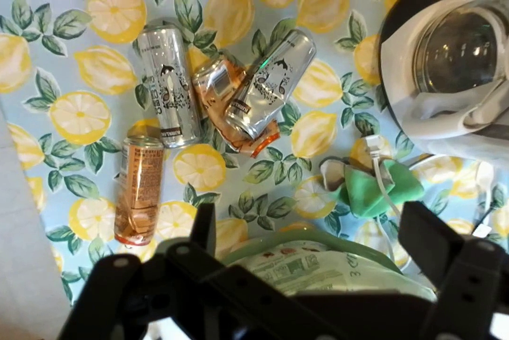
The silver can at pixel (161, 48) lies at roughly 43.7 cm from the camera.
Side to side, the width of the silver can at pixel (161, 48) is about 5.5 cm.
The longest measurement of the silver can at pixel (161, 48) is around 15.3 cm.
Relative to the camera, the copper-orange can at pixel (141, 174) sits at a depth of 47.1 cm.
